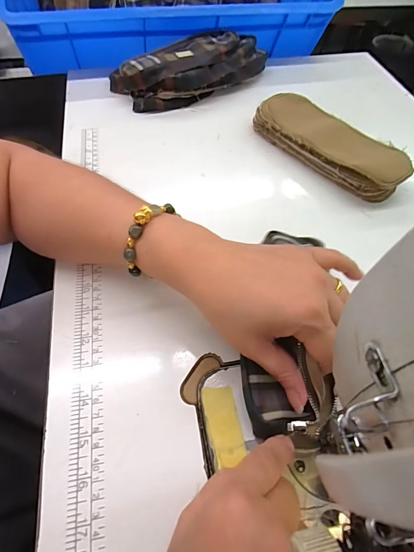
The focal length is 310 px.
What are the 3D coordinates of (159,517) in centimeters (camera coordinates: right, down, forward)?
(-3.1, 15.4, 19.6)

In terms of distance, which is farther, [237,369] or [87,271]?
[87,271]

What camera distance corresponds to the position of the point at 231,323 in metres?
0.22

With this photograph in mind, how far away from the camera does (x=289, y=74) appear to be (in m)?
0.53

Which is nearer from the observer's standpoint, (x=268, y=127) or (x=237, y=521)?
(x=237, y=521)

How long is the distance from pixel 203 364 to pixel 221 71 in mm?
413

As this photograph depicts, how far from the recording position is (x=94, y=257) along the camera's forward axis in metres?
0.27

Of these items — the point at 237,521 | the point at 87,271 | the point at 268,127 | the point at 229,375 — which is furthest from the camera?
the point at 268,127

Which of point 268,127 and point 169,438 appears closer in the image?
point 169,438

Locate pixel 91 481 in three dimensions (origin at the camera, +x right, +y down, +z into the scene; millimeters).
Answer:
(-78, 139, 205)

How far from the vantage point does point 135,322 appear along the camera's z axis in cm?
27.2

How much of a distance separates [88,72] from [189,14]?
0.581 ft

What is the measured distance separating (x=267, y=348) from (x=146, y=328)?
0.353 ft

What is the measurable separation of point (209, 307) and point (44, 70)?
530 mm

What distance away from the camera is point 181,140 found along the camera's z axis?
1.390 ft

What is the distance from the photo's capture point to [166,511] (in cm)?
19.8

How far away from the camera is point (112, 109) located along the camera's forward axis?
1.461 ft

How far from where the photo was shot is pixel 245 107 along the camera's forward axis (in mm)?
466

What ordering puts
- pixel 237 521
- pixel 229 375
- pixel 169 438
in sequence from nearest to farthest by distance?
pixel 237 521 < pixel 169 438 < pixel 229 375

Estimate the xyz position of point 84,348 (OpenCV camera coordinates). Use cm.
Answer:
(-10.3, 6.1, 25.5)

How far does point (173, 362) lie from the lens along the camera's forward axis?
0.842 feet

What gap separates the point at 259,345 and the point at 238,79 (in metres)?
0.43

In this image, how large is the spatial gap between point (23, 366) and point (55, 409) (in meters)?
0.21
